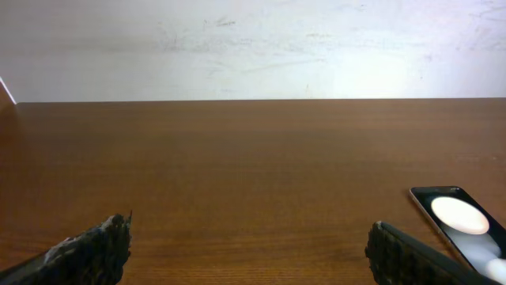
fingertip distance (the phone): 32.2 cm
